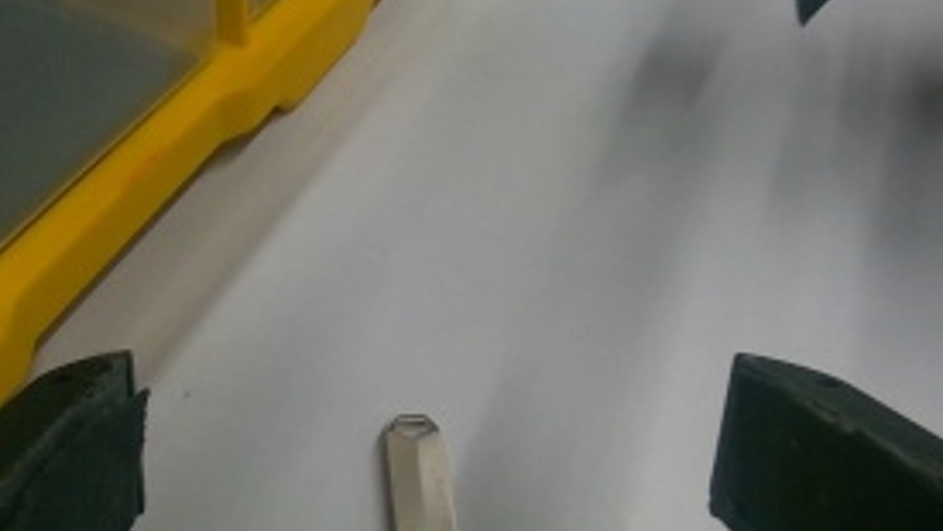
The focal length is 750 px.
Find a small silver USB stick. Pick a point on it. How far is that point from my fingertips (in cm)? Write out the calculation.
Where the fingertips would meet: pixel (427, 395), depth ≈ 11.4 cm
Small silver USB stick: pixel (423, 505), depth ≈ 15.6 cm
Ahead = object depth - fingertip depth = 15.6 - 11.4 = 4.2 cm
Right of the fingertips ≈ 0.3 cm
Down from the fingertips ≈ 2.6 cm
Straight-line distance = √(ahead² + right² + down²) = √(4.2² + 0.3² + 2.6²) = 4.9 cm
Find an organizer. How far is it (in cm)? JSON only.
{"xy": [63, 258], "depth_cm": 15.9}
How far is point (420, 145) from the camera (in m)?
0.227
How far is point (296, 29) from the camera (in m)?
0.216
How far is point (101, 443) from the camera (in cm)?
8.5
